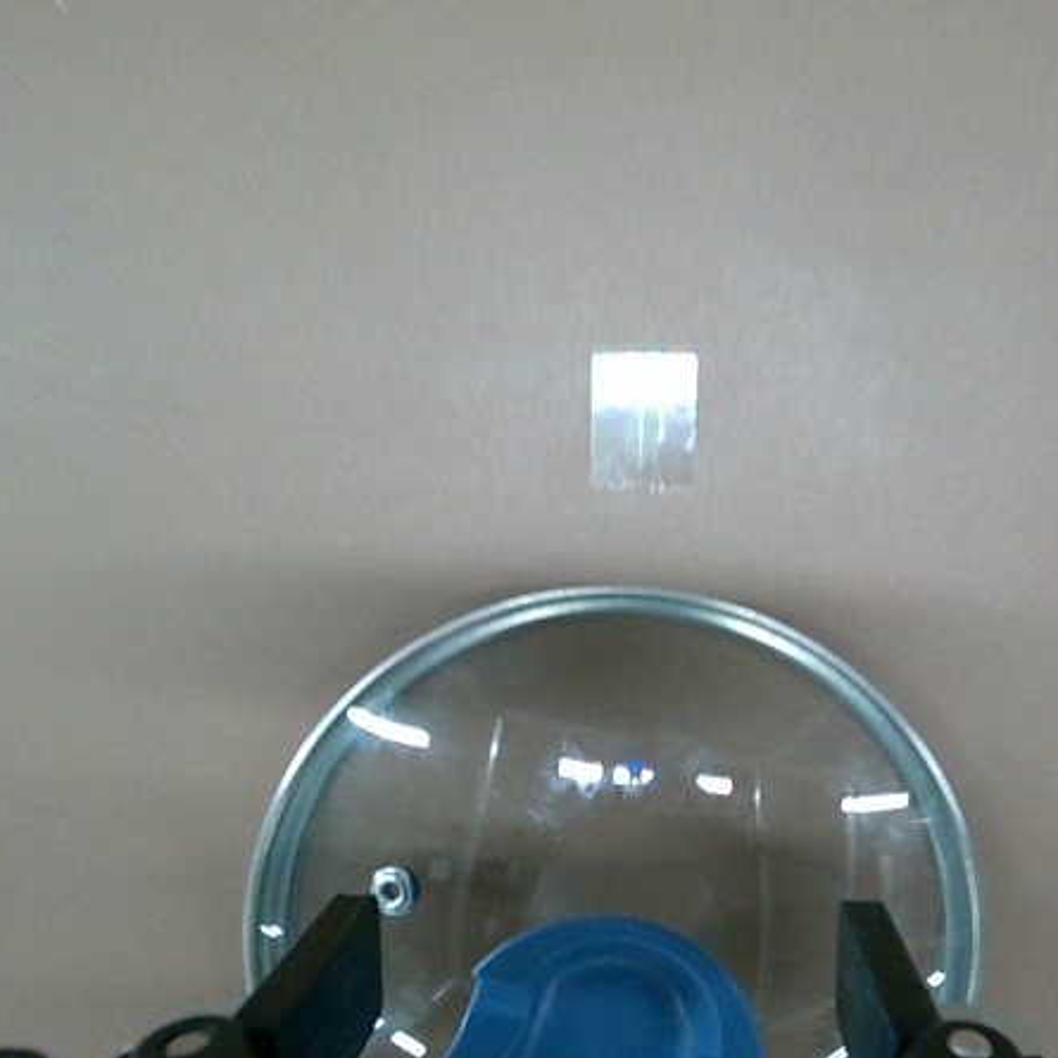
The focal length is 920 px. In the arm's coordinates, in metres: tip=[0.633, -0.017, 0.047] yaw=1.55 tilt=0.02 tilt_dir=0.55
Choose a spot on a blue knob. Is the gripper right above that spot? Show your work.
Blue knob: pixel (600, 1037)
Spot straight below the gripper: (611, 921)
Gap right in the picture: about -0.003 m
Gap up in the picture: about -0.022 m
Picture right, in the arm's axes = (cos(yaw), sin(yaw)) = (cos(1.55), sin(1.55)) = (0.021, 1.000)
Picture up, in the arm's axes = (-sin(yaw), cos(yaw)) = (-1.000, 0.021)
Move = gap right * picture right + gap up * picture up = -0.003 * (0.021, 1.000) + (-0.022) * (-1.000, 0.021) = (0.022, -0.003) m
Goal = tip + move = (0.633, -0.017) + (0.022, -0.003) = (0.655, -0.020) m
Length of the move = sqrt(0.022^2 + (-0.003)^2) = 0.022 m
Lined up (within 0.02 m)? 0.022 >= 0.02, so no
